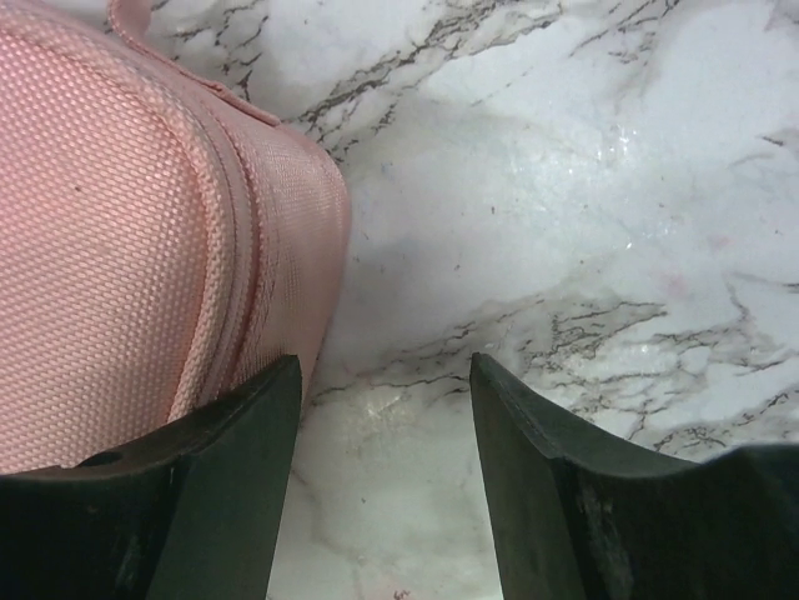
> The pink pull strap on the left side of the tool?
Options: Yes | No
Yes
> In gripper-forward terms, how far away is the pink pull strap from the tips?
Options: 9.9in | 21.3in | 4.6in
4.6in
